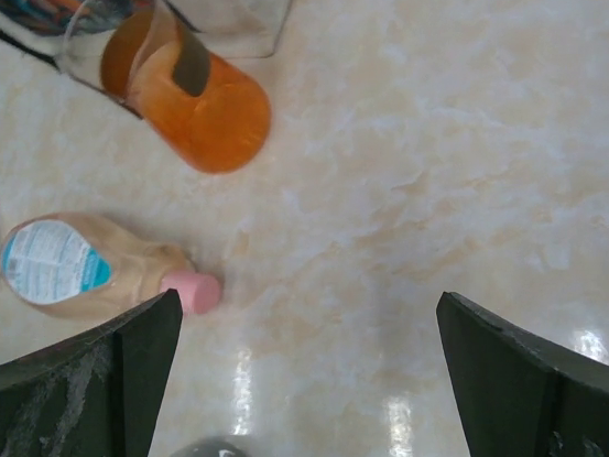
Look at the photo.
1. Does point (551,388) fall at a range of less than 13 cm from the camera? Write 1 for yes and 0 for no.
1
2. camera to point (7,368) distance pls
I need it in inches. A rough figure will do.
3
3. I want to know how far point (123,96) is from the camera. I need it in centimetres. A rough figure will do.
27
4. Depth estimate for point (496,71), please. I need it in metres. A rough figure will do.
0.30
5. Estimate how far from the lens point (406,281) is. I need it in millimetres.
287
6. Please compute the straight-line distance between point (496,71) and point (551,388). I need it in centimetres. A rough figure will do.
28
